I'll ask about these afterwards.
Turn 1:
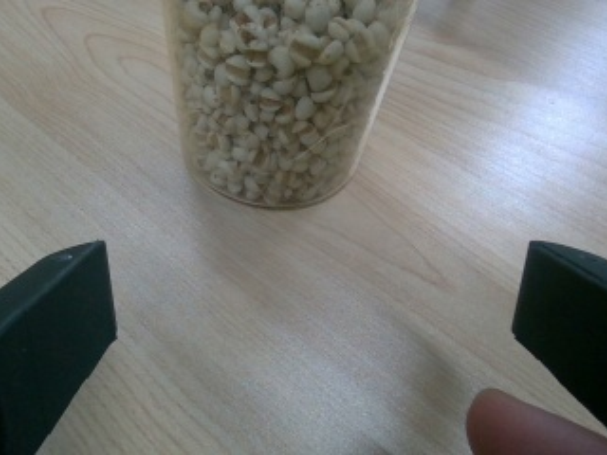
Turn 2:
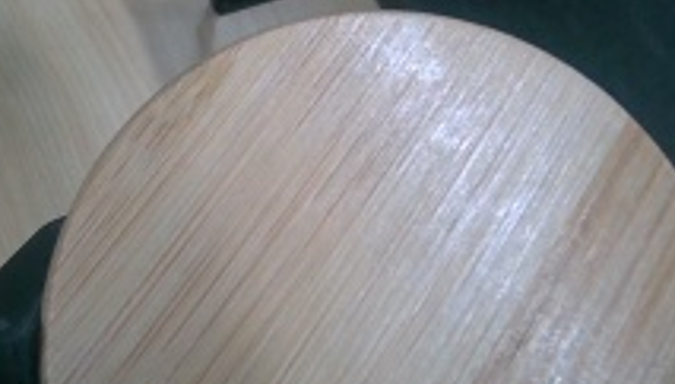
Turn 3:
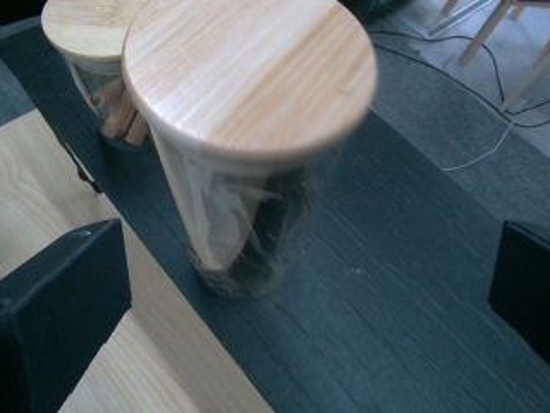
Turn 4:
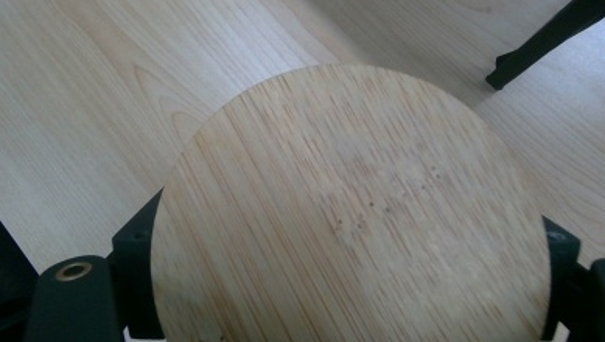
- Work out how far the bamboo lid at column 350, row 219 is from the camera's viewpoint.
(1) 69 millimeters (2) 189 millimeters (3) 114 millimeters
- (1)
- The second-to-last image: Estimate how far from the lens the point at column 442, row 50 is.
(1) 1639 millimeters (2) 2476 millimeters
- (1)
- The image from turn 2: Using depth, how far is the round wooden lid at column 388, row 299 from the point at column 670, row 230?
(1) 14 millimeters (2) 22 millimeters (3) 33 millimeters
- (3)
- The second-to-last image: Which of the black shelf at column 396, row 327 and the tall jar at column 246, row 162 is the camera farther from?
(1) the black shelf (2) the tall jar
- (1)
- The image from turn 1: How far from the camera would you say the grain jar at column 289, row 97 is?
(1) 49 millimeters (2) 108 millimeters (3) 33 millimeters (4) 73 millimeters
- (2)
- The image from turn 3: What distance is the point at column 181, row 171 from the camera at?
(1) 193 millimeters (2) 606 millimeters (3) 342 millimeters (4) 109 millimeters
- (4)
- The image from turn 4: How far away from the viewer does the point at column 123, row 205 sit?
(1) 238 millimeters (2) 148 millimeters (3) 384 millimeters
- (1)
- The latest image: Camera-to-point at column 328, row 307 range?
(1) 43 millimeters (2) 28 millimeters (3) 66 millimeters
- (3)
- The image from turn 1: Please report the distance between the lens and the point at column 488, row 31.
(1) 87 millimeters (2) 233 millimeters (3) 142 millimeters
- (2)
